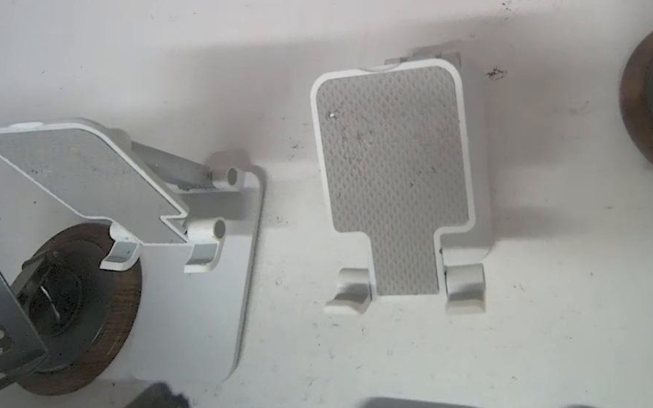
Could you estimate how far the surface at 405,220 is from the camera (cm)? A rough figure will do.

21 cm

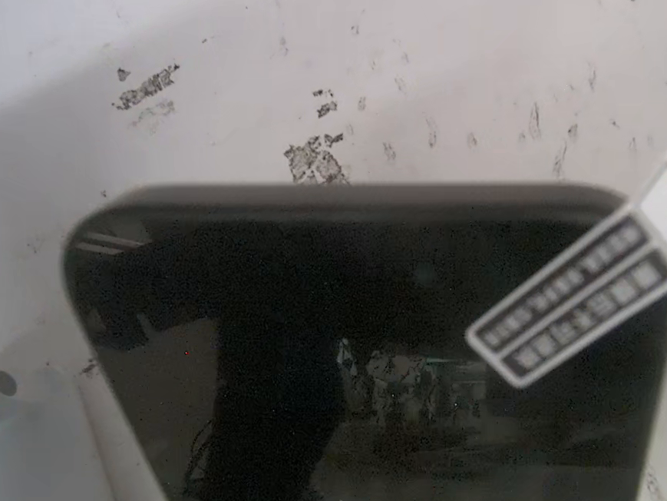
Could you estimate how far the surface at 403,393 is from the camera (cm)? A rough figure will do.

6 cm

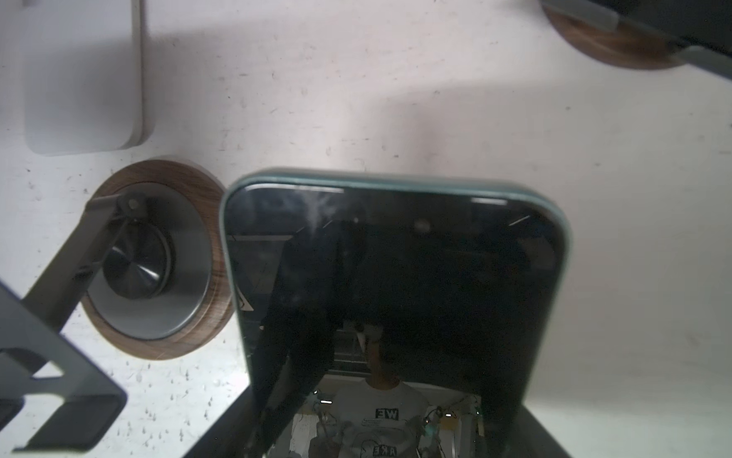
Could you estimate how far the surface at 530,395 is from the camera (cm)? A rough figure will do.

12 cm

